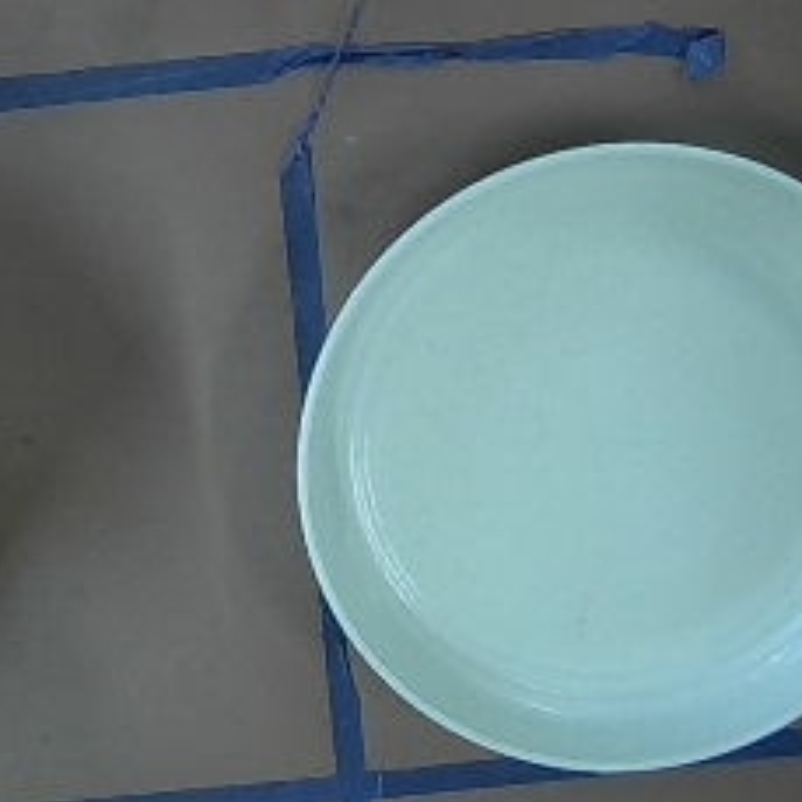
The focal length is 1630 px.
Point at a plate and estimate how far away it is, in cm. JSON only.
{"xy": [632, 415], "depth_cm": 50.7}
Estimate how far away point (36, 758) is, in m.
0.54
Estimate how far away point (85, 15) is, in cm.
48.9
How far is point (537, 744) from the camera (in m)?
0.51
